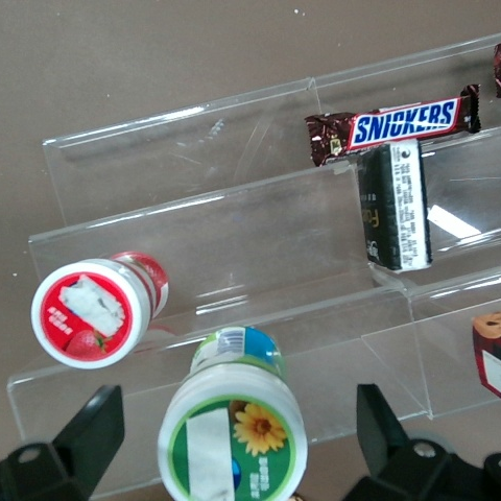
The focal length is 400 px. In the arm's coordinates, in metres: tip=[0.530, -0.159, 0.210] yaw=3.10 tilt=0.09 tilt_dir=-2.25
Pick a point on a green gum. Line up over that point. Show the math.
Green gum: at (232, 427)
Going straight down, the gripper lands at: (241, 389)
Offset right in the picture ≈ -0.003 m
Offset up in the picture ≈ -0.009 m
Picture right, in the arm's axes = (cos(yaw), sin(yaw)) = (cos(3.10), sin(3.10)) = (-0.999, 0.042)
Picture up, in the arm's axes = (-sin(yaw), cos(yaw)) = (-0.042, -0.999)
Move = offset right × picture right + offset up × picture up = -0.003 × (-0.999, 0.042) + (-0.009) × (-0.042, -0.999) = (0.003, 0.009) m
Goal = tip + move = (0.530, -0.159) + (0.003, 0.009) = (0.533, -0.150) m
Length of the move = √(0.003² + 0.009²) = 0.009 m
Lined up before the move (within 0.02 m)? 0.009 < 0.02, so yes
